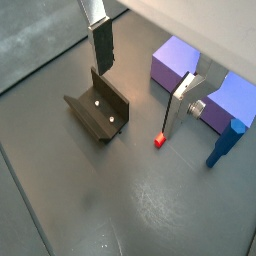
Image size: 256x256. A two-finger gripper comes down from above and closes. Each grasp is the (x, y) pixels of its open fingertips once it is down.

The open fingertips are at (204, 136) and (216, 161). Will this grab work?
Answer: No

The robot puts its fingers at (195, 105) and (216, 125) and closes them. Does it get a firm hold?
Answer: No

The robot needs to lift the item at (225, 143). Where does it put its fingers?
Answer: [[215, 128], [239, 152]]

